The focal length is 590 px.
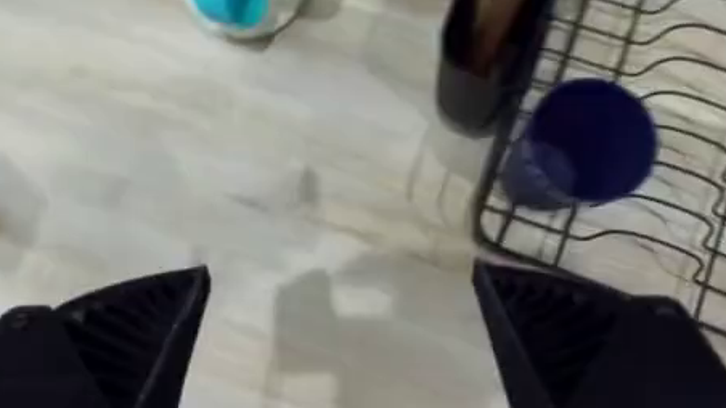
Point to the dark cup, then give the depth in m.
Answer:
(583, 142), 0.431 m

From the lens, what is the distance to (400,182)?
0.472 meters

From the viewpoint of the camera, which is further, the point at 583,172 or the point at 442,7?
the point at 442,7

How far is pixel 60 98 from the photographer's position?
47.0 cm

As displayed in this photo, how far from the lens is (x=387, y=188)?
18.53 inches

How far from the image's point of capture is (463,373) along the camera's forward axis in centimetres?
45.0

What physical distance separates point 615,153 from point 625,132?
1.9cm

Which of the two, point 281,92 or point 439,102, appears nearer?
point 439,102

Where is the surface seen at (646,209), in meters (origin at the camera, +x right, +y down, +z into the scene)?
(0.223, 0.005, 0.477)

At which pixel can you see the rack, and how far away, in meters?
[712, 155], 0.486 meters

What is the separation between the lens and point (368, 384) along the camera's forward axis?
0.446 m

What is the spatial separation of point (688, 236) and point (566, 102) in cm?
17.7

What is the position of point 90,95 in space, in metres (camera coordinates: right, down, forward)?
(-0.222, -0.089, 0.472)

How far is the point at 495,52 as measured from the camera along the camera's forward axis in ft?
1.271

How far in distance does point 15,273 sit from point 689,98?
556 mm

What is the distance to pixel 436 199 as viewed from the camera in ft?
1.545

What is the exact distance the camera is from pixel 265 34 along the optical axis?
479 millimetres

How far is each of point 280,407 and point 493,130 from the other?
275 mm
